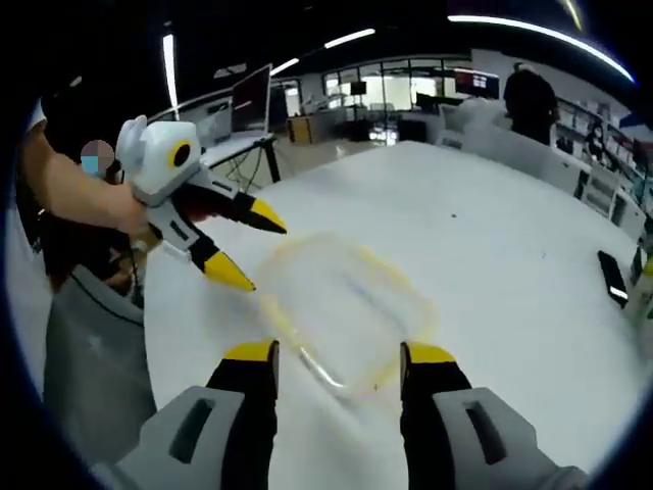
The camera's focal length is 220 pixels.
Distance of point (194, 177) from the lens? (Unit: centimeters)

19.2 cm

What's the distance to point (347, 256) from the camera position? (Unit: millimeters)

329 mm

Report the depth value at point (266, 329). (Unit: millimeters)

242 mm

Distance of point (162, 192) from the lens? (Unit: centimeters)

15.1 cm

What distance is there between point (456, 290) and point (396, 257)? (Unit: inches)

4.1 in

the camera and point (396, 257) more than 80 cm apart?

no

